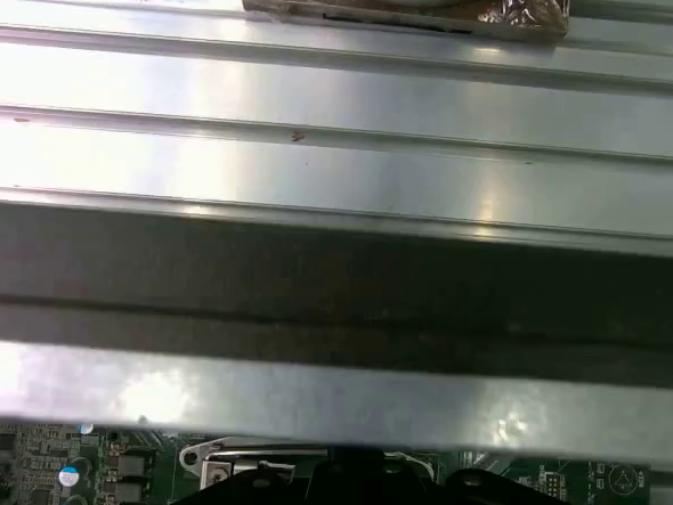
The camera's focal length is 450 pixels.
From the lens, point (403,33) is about 0.228m away.
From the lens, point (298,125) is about 0.222m away.
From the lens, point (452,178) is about 0.224m away.
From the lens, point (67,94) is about 0.216m away.
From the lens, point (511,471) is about 0.185m away.
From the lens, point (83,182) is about 0.213m away.
